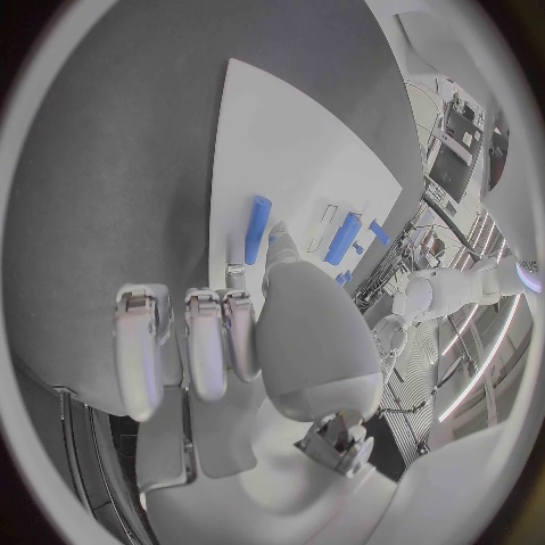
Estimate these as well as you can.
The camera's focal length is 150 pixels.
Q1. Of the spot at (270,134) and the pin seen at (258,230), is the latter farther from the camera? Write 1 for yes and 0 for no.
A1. 1

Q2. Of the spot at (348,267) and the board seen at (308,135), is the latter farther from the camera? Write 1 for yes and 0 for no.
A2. 0

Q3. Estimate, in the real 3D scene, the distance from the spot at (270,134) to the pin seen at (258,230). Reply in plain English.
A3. distance from the spot at (270,134) to the pin seen at (258,230) is roughly 5.9 cm

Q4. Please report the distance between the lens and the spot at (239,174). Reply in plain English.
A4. The spot at (239,174) is at a depth of 9.9 cm.

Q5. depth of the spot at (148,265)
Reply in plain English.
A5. Looking through the camera, the spot at (148,265) is about 10.7 cm away.

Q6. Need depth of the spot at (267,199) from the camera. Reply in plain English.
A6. From where the picture was taken, the spot at (267,199) is about 11.8 cm away.

